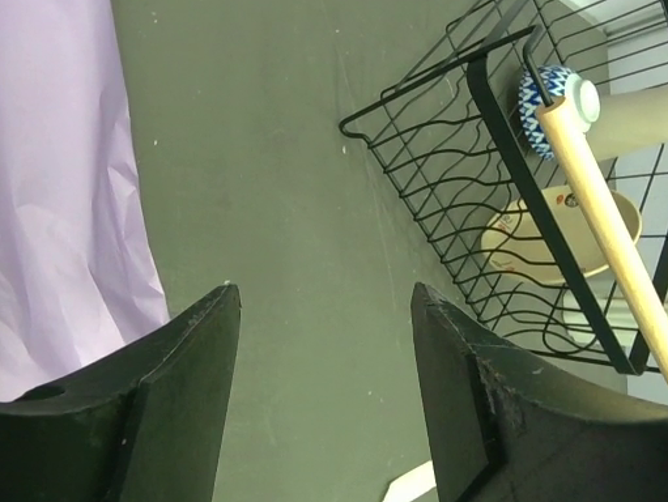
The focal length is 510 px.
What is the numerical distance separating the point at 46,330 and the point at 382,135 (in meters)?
0.34

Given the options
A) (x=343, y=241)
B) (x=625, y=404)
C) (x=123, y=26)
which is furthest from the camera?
(x=343, y=241)

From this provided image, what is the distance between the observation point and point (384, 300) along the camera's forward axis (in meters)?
0.46

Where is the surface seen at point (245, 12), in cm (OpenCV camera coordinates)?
(-6.8, -18.3, 38.2)

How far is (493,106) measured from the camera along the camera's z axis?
32.1 cm

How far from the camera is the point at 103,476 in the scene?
62mm

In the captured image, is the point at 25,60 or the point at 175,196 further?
the point at 175,196

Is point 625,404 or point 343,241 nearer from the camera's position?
point 625,404

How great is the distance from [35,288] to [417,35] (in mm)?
438

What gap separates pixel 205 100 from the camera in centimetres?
35.7

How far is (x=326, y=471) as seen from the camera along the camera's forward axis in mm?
410

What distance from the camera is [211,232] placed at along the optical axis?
1.163 feet

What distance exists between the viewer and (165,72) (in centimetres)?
33.8

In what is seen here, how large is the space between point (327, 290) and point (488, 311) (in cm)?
22.7

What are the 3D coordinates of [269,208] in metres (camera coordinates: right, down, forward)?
(-0.049, -0.033, 0.388)

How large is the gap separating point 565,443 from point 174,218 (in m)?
0.31

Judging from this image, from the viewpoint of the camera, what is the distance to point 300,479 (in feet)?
1.29

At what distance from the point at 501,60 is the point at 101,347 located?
0.54 metres

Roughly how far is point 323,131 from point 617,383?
24.96 inches

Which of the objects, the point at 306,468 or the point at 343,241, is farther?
the point at 343,241

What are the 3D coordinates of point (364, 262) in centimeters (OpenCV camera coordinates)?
(2.6, 0.9, 44.9)

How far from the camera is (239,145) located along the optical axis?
1.225 feet

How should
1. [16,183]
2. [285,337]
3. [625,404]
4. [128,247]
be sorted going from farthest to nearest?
[285,337]
[128,247]
[16,183]
[625,404]
